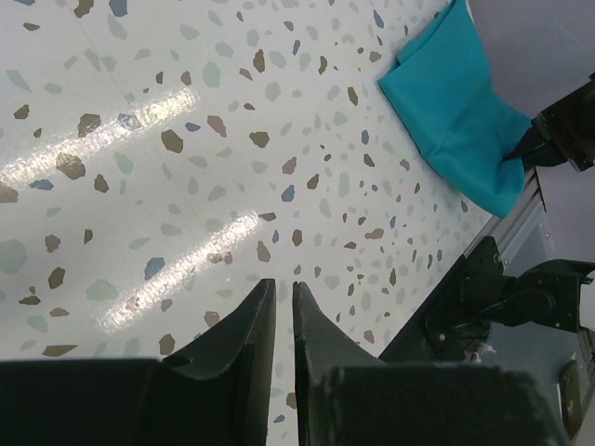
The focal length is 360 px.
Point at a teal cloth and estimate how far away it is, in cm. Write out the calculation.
Position in the image: (463, 129)
Edge pixels: (419, 38), (516, 199)
Size in pixels = sqrt((516 - 419)^2 + (199 - 38)^2) = 188 px
Real size: about 23.2 cm
Distance from the camera = focal length * real size / size in pixels = 360 * 23.2 / 188 = 44.4 cm
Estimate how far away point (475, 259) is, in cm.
52.0
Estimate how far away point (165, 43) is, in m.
0.272
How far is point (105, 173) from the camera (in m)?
0.250
